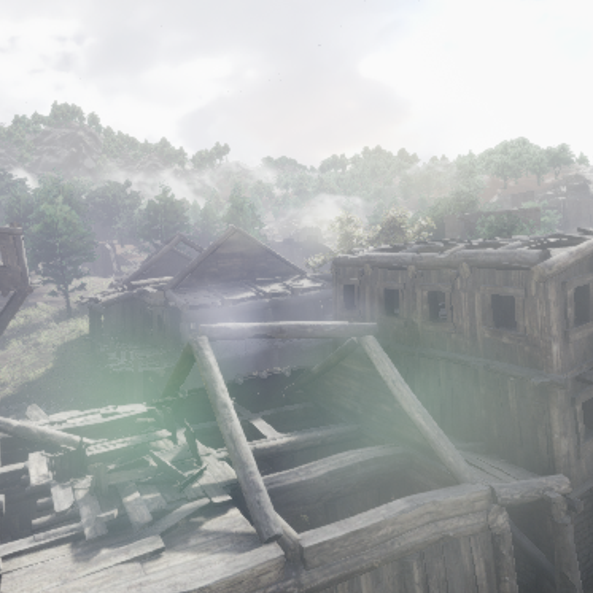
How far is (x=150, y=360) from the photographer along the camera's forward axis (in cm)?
2503

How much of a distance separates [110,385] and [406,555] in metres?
21.9

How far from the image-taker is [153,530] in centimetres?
964

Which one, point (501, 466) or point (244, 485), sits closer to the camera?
point (244, 485)

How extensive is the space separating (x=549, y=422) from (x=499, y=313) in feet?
9.44

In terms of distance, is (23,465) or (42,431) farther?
(42,431)

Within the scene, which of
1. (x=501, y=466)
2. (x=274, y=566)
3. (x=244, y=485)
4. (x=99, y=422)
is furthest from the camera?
(x=99, y=422)

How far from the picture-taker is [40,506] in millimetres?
10615

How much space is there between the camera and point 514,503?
11.0 m

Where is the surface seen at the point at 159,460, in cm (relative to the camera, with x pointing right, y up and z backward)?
(-299, -354, -1122)

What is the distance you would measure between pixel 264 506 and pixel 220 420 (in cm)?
215

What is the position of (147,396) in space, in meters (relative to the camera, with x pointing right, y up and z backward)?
(-7.91, -5.24, -26.96)

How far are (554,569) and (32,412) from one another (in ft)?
53.7

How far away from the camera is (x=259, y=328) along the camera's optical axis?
1333 cm

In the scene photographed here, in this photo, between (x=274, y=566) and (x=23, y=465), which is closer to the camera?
(x=274, y=566)

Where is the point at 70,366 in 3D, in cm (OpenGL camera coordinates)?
(-1345, -412, -3017)

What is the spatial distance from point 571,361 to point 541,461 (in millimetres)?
2578

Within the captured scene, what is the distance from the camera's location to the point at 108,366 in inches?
1008

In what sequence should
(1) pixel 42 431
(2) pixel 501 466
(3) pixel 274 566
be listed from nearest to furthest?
(3) pixel 274 566
(2) pixel 501 466
(1) pixel 42 431

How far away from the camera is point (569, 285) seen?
12583mm

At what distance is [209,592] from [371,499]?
7615mm

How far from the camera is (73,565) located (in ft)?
28.5

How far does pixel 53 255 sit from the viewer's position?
3955cm
